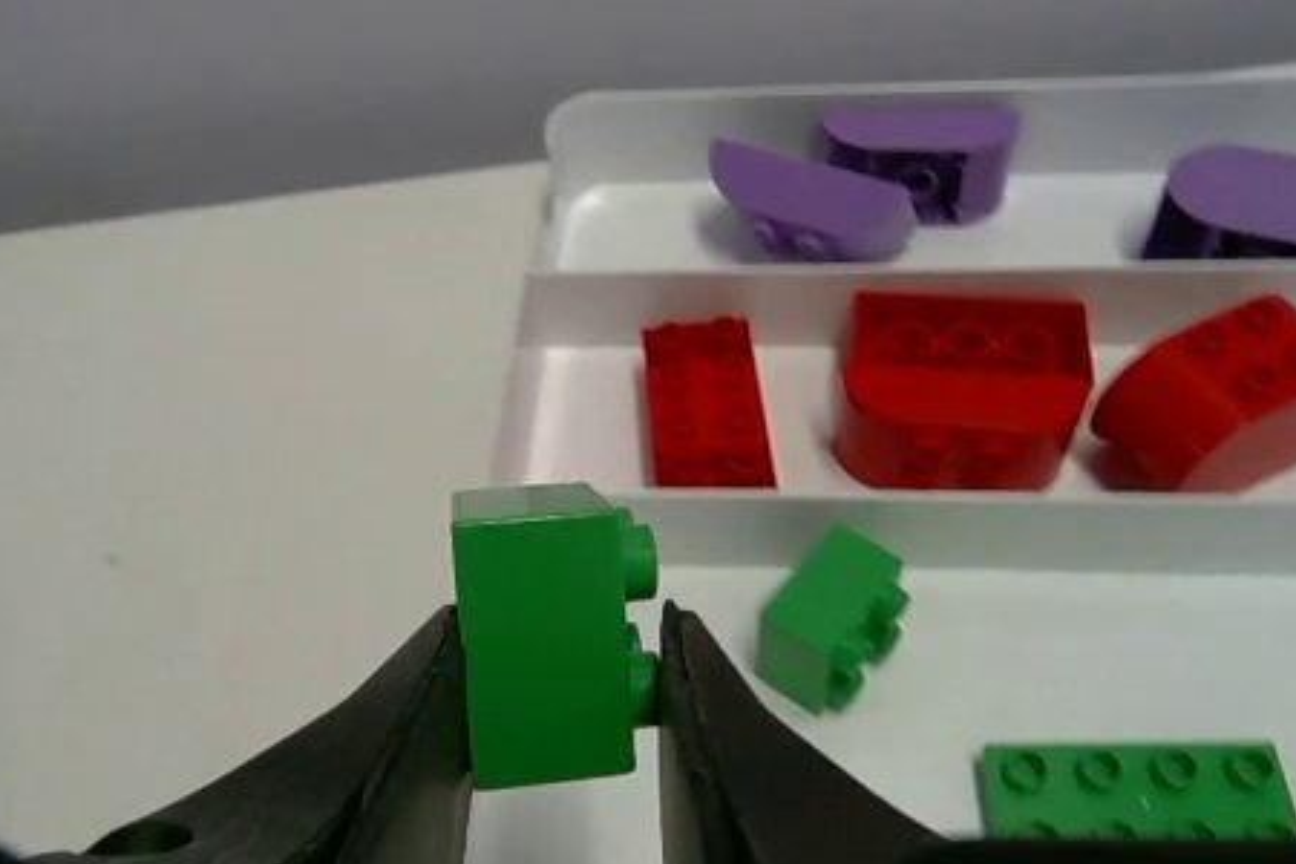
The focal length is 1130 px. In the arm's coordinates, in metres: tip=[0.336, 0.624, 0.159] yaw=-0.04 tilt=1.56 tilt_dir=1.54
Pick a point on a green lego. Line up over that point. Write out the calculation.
Green lego: at (548, 560)
Going straight down, the gripper lands at: (569, 637)
Error right in the image ≈ -0.001 m
Error up in the image ≈ -0.005 m (measured parallel to the ground, though from here the point appears above the landing spot)
Image right, in the arm's axes = (cos(yaw), sin(yaw)) = (cos(-0.04), sin(-0.04)) = (0.999, -0.040)
Image up, in the arm's axes = (-sin(yaw), cos(yaw)) = (0.040, 0.999)
Move = error right * image right + error up * image up = -0.001 * (0.999, -0.040) + (-0.005) * (0.040, 0.999) = (-0.001, -0.005) m
Target = tip + move = (0.336, 0.624) + (-0.001, -0.005) = (0.335, 0.619) m
Length of the move = sqrt((-0.001)^2 + (-0.005)^2) = 0.005 m
Lined up already (within 0.02 m)? 0.005 < 0.02, so yes
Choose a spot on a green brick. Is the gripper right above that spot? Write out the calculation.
Green brick: at (1107, 790)
Going straight down, the gripper lands at: (569, 637)
Error right in the image ≈ 0.105 m
Error up in the image ≈ 0.025 m (measured parallel to the ground, though from here the point appears below the landing spot)
Image right, in the arm's axes = (cos(yaw), sin(yaw)) = (cos(-0.04), sin(-0.04)) = (0.999, -0.040)
Image up, in the arm's axes = (-sin(yaw), cos(yaw)) = (0.040, 0.999)
Move = error right * image right + error up * image up = 0.105 * (0.999, -0.040) + 0.025 * (0.040, 0.999) = (0.106, 0.021) m
Target = tip + move = (0.336, 0.624) + (0.106, 0.021) = (0.442, 0.645) m
Length of the move = sqrt(0.106^2 + 0.021^2) = 0.108 m
Lined up (within 0.02 m)? 0.108 >= 0.02, so no
